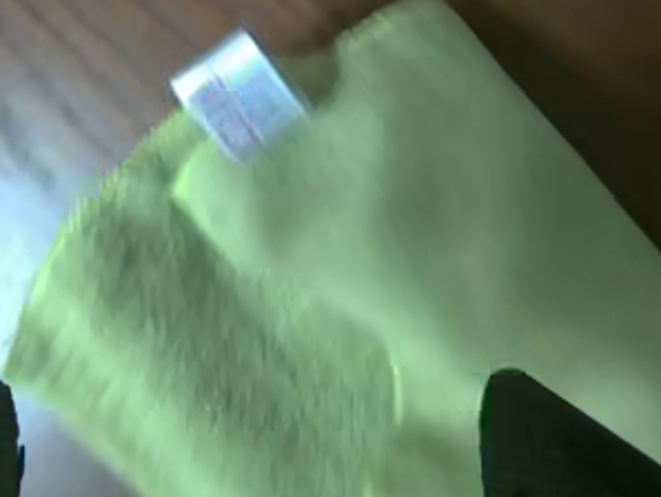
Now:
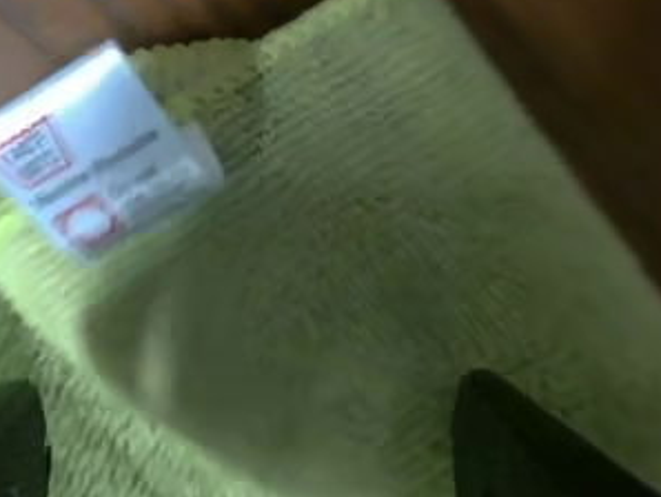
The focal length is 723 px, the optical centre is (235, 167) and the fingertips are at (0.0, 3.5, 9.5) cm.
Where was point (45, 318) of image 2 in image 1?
[216, 219]
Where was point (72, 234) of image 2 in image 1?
[229, 141]
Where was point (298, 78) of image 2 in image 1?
[360, 64]
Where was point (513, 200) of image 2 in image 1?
[512, 142]
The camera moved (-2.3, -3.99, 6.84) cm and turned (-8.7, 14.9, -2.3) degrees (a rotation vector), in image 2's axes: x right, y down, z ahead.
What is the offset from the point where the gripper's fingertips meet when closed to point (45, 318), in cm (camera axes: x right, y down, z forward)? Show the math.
Match in image 1: (216, 219)
Lens distortion: small
Corrected for the turn = (216, 219) rotated by (8.7, -14.9, 2.3) degrees = (22, 104)
Disparity in y = 104 - 318 = -214 px
Pixels from centre = 104 - 167 = -63 px
Depth = (focal length * move down - pixels from centre * move ahead) / disparity = (723 * (-3.99) - (-63) * 6.84) / (-214) = (-2884.77 - (-430.92)) / (-214) = -2453.85 / (-214) = 11.5 cm
Right of the camera = (x - centre x) * depth / focal length = (45 - 235) * 11.5 / 723 = -3.0 cm
Down from the camera = (y - centre y) * depth / focal length = (318 - 167) * 11.5 / 723 = 2.4 cm
From the fingertips = (right, down, depth) - fingertips = (-3.0, 2.4, 11.5) - (0.0, 3.5, 9.5) = (-3.0, -1.1, 2.0) cm
Between the fingers? no
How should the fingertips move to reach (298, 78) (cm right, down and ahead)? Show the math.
Match in image 1: (360, 64)
Lens distortion: small
Corrected for the turn = (360, 64) rotated by (8.7, -14.9, 2.3) degrees = (178, -49)
Disparity in y = -49 - 78 = -127 px
Pixels from centre = -49 - 167 = -216 px
Depth = (focal length * move down - pixels from centre * move ahead) / disparity = (723 * (-3.99) - (-216) * 6.84) / (-127) = (-2884.77 - (-1477.44)) / (-127) = -1407.33 / (-127) = 11.1 cm
Right of the camera = (x - centre x) * depth / focal length = (298 - 235) * 11.1 / 723 = 1.0 cm
Down from the camera = (y - centre y) * depth / focal length = (78 - 167) * 11.1 / 723 = -1.4 cm
From the fingertips = (right, down, depth) - fingertips = (1.0, -1.4, 11.1) - (0.0, 3.5, 9.5) = (1.0, -4.9, 1.6) cm
Between the fingers? no
